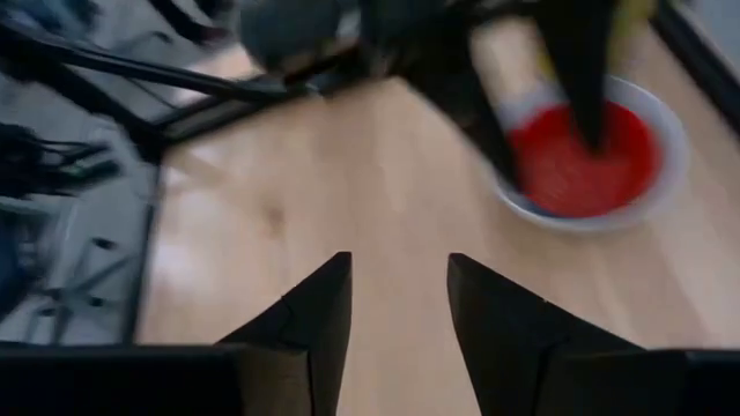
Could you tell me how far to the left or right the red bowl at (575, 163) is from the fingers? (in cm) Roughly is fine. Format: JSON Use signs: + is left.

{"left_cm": -19}

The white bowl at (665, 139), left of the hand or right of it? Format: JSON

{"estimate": "right"}

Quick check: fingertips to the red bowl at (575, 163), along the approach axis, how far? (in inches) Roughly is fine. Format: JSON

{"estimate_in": 10}

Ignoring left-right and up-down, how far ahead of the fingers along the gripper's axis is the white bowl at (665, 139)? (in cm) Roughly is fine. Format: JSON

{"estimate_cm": 23}

